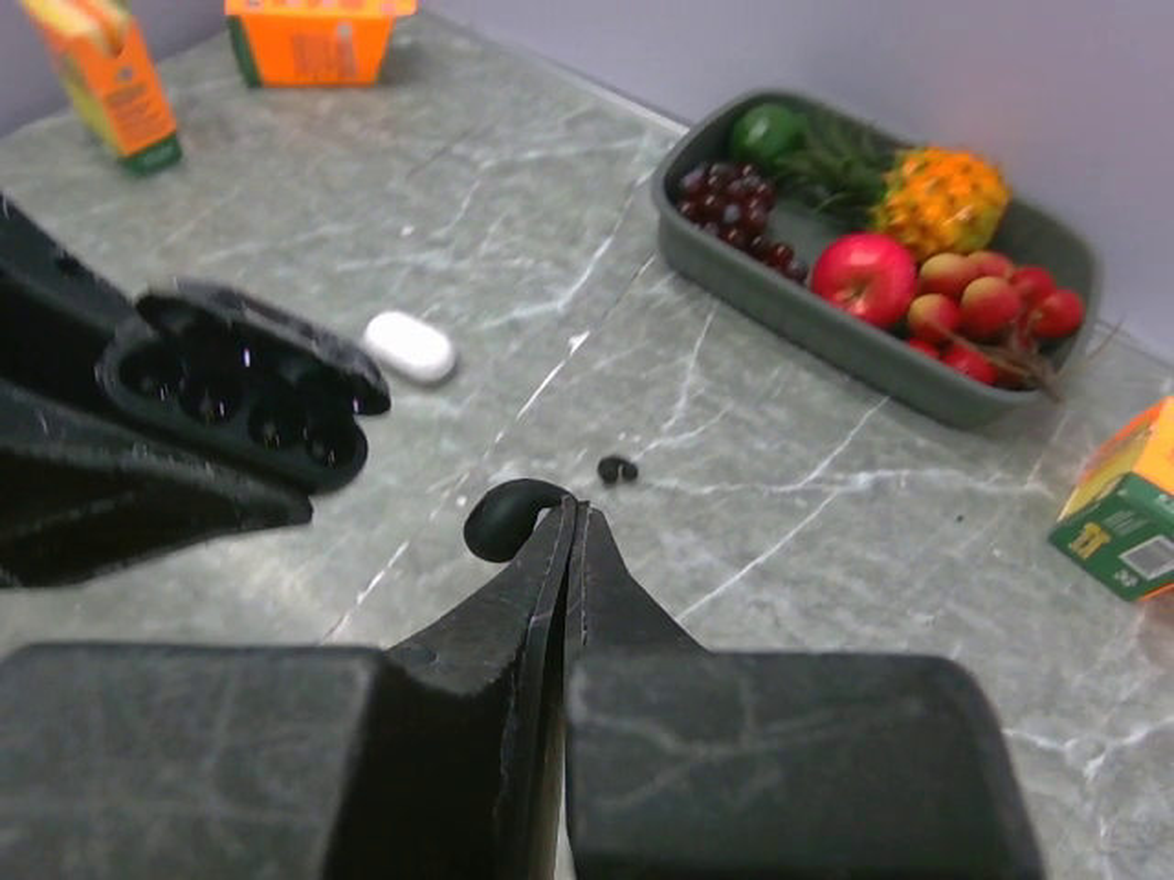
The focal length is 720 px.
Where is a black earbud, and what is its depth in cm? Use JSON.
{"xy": [509, 517], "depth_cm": 14.6}
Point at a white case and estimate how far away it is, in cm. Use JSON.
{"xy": [408, 345], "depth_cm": 50.3}
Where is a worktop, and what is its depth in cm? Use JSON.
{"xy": [826, 494], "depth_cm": 50.7}
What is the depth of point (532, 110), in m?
0.713
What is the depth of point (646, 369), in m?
0.548
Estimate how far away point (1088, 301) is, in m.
0.566
